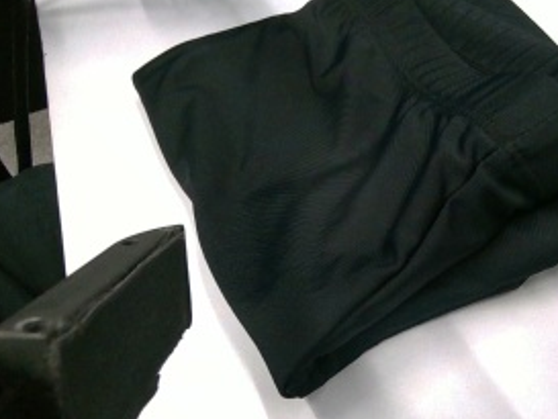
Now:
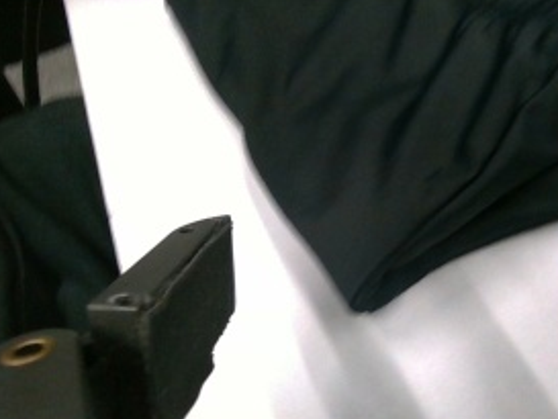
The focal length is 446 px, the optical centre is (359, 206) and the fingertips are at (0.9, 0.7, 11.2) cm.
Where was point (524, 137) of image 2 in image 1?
[447, 229]
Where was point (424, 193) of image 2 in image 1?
[353, 282]
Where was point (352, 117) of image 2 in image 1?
[293, 206]
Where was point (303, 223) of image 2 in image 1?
[243, 309]
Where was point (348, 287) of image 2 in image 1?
[280, 375]
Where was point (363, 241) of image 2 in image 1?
[295, 329]
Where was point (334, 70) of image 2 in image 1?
[281, 155]
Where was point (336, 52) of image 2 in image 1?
[284, 137]
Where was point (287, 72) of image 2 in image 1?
[240, 156]
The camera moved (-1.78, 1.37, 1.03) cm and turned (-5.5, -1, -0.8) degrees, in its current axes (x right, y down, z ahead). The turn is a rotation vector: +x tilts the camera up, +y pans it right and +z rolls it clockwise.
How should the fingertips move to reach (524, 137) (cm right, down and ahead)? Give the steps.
In image 1: (447, 229)
Lens distortion: small
Without the rotation = (447, 229) rotated by (5.5, 1, 0.8) degrees = (455, 187)
Disparity in x = 455 - 524 = -69 px
Pixels from centre = 455 - 359 = 96 px
Depth = (focal length * move right - pixels from centre * move ahead) / disparity = (446 * (-1.78) - 96 * 1.03) / (-69) = (-793.88 - 98.88) / (-69) = -892.76 / (-69) = 12.9 cm
Right of the camera = (x - centre x) * depth / focal length = (524 - 359) * 12.9 / 446 = 4.8 cm
Down from the camera = (y - centre y) * depth / focal length = (137 - 206) * 12.9 / 446 = -2.0 cm
Offset = (right, down, depth) - fingertips = (4.8, -2.0, 12.9) - (0.9, 0.7, 11.2) = (3.9, -2.7, 1.7) cm
Between the fingers? no
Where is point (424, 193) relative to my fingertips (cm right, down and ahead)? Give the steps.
In image 1: (353, 282)
Lens distortion: small
Without the rotation = (353, 282) rotated by (5.5, 1, 0.8) degrees = (360, 238)
Disparity in x = 360 - 424 = -64 px
Pixels from centre = 360 - 359 = 1 px
Depth = (focal length * move right - pixels from centre * move ahead) / disparity = (446 * (-1.78) - 1 * 1.03) / (-64) = (-793.88 - 1.03) / (-64) = -794.91 / (-64) = 12.4 cm
Right of the camera = (x - centre x) * depth / focal length = (424 - 359) * 12.4 / 446 = 1.8 cm
Down from the camera = (y - centre y) * depth / focal length = (193 - 206) * 12.4 / 446 = -0.4 cm
Offset = (right, down, depth) - fingertips = (1.8, -0.4, 12.4) - (0.9, 0.7, 11.2) = (0.9, -1.1, 1.2) cm
Between the fingers? maybe
